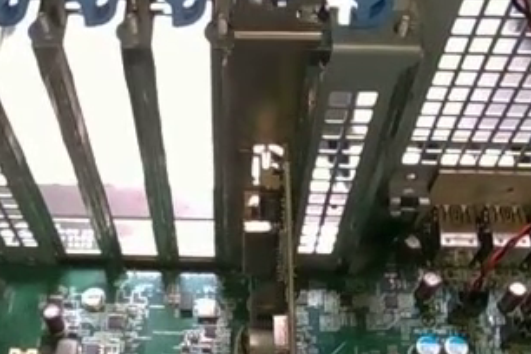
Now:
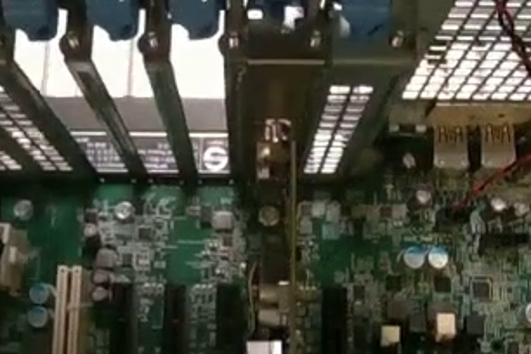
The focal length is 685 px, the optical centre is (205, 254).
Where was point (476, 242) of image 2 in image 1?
[496, 335]
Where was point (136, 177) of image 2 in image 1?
[109, 261]
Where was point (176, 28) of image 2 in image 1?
[158, 19]
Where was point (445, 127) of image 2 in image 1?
[449, 205]
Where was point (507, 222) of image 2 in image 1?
[529, 313]
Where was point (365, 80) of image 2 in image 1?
[368, 85]
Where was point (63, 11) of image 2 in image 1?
out of view
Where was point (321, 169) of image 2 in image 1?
[317, 245]
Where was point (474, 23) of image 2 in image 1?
[480, 42]
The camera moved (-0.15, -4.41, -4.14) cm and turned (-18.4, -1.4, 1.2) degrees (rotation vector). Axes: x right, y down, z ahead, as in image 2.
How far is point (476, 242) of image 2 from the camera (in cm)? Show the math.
In image 1: (496, 335)
Lens distortion: small
Without the rotation = (496, 335) rotated by (18.4, 1.4, -1.2) degrees = (520, 106)
Shift in y = 106 - 242 = -136 px
Pixels from centre = 106 - 254 = -148 px
Depth = (focal length * move down - pixels from centre * move ahead) / shift = (685 * (-4.41) - (-148) * (-4.14)) / (-136) = (-3020.85 - 612.72) / (-136) = -3633.57 / (-136) = 26.7 cm
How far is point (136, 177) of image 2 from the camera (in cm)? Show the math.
In image 1: (109, 261)
Lens distortion: small
Without the rotation = (109, 261) rotated by (18.4, 1.4, -1.2) degrees = (120, 36)
Shift in y = 36 - 177 = -141 px
Pixels from centre = 36 - 254 = -218 px
Depth = (focal length * move down - pixels from centre * move ahead) / shift = (685 * (-4.41) - (-218) * (-4.14)) / (-141) = (-3020.85 - 902.52) / (-141) = -3923.37 / (-141) = 27.8 cm
